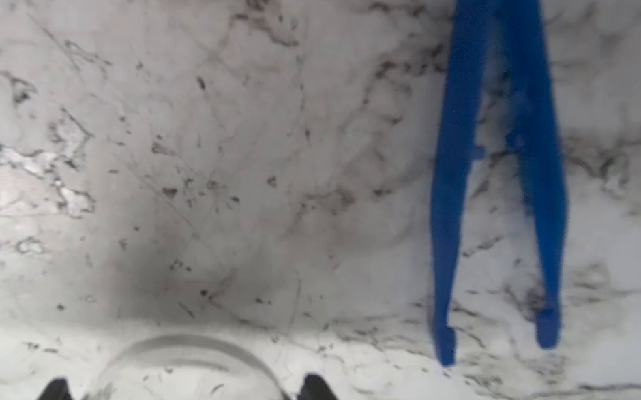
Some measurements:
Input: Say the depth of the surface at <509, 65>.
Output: 10.5 cm
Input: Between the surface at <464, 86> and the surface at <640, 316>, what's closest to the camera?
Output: the surface at <464, 86>
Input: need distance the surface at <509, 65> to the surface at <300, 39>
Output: 4.2 cm
